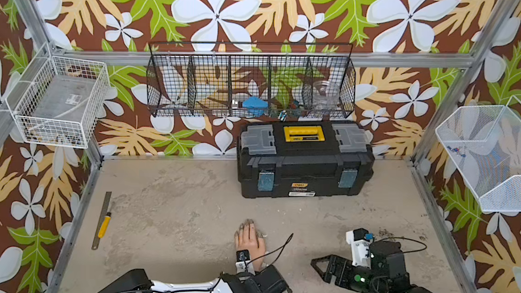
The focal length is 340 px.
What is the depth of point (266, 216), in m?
1.080
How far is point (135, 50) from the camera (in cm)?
94.9
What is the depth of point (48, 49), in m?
0.900
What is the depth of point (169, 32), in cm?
90.7
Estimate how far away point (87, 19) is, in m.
0.880
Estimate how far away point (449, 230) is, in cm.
109.2
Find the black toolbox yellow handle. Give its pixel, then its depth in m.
(309, 158), 0.990 m
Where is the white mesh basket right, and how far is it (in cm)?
(511, 160), 83.1 cm
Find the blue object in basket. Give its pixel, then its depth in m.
(253, 104), 0.962 m
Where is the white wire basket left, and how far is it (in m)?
(57, 101), 0.868 m
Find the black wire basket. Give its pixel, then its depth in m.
(281, 80), 0.995 m
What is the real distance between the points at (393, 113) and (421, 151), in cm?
20.9
